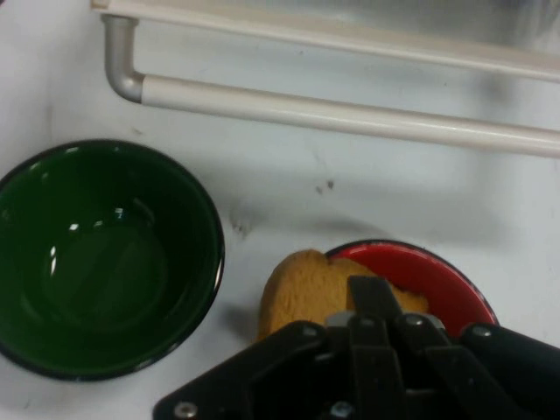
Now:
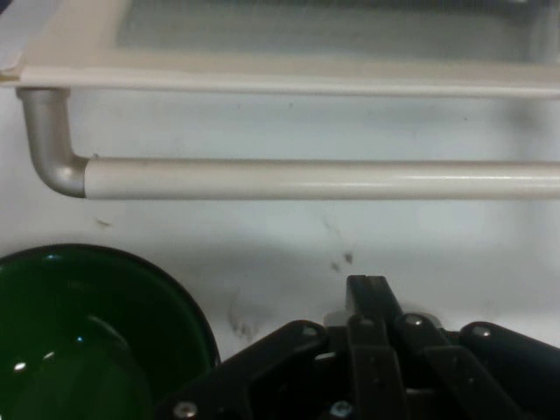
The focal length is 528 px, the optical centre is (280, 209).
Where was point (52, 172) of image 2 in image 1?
[119, 81]
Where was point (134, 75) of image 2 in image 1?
[188, 16]
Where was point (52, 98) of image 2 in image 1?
[127, 25]
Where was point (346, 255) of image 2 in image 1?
[329, 183]
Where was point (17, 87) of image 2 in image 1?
[102, 14]
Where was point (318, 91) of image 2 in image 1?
[321, 45]
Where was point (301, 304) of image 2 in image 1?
[288, 215]
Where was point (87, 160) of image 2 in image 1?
[144, 75]
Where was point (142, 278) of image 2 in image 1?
[171, 173]
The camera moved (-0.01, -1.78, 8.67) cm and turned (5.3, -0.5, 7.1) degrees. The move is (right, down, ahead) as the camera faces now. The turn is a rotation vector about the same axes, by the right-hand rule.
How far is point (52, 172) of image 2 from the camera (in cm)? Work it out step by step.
In image 1: (119, 81)
Lens distortion: small
Without the rotation = (119, 81) rotated by (-5.3, 0.5, -7.1) degrees = (115, 152)
Parallax in x = 115 - 52 = 63 px
Pixels from centre = 115 - 280 = -165 px
Depth = (focal length * move right - pixels from centre * move ahead) / parallax = (528 * (-0.01) - (-165) * 8.67) / 63 = (-5.28 - (-1430.55)) / 63 = 1425.27 / 63 = 22.6 cm
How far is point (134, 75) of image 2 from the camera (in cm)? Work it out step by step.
In image 1: (188, 16)
Lens distortion: small
Without the rotation = (188, 16) rotated by (-5.3, 0.5, -7.1) degrees = (176, 82)
Parallax in x = 176 - 134 = 42 px
Pixels from centre = 176 - 280 = -104 px
Depth = (focal length * move right - pixels from centre * move ahead) / parallax = (528 * (-0.01) - (-104) * 8.67) / 42 = (-5.28 - (-901.68)) / 42 = 896.4 / 42 = 21.3 cm
